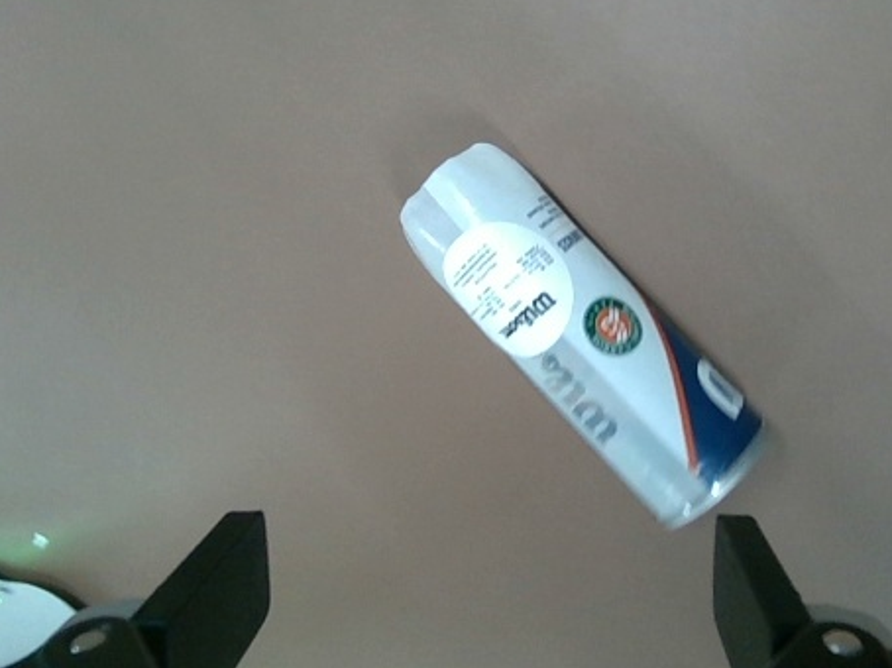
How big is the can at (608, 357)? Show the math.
Real span ≈ 20.9 cm
Edges: (435, 173), (731, 488)
Apparent span = √((731 − 435)² + (488 − 173)²) = 432 px
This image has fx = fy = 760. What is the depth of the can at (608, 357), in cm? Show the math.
Distance from the camera = focal length × real span ÷ apparent span = 760 × 20.9 ÷ 432 = 36.8 cm
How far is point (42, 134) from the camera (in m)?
0.52
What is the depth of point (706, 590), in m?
0.45
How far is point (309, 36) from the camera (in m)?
0.46
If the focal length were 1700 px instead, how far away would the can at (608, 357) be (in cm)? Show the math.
Distance from the camera = focal length × real span ÷ apparent span = 1700 × 20.9 ÷ 432 = 82.2 cm
